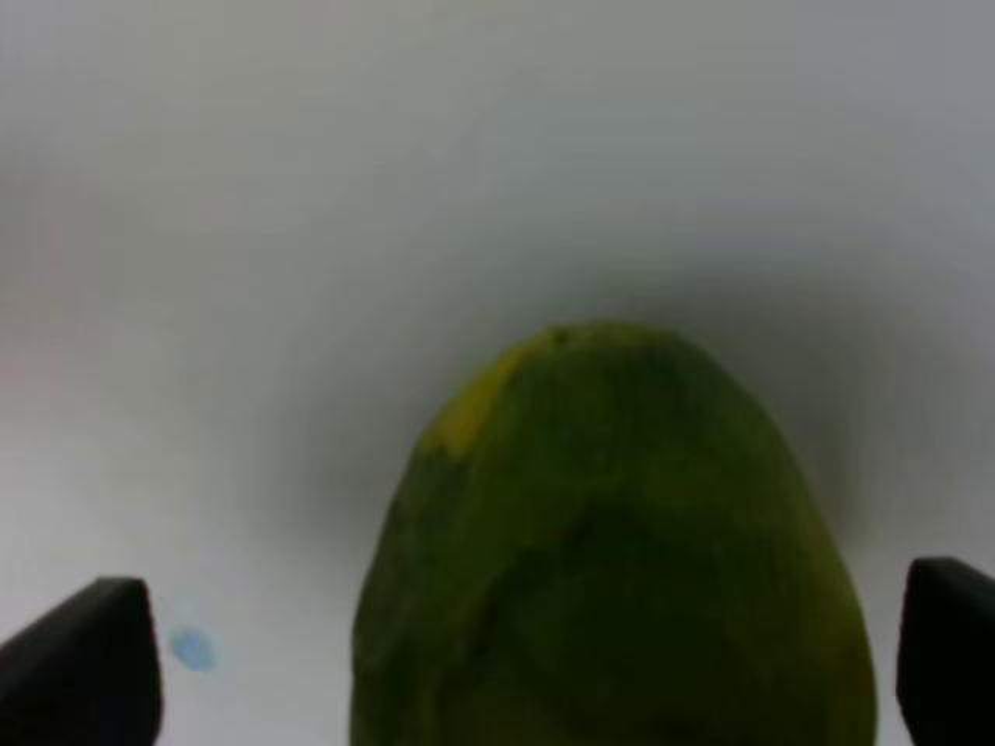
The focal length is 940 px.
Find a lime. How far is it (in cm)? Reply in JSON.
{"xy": [607, 543], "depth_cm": 10.2}
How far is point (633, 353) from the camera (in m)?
0.117
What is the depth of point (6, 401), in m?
0.156
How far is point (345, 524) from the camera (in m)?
0.159
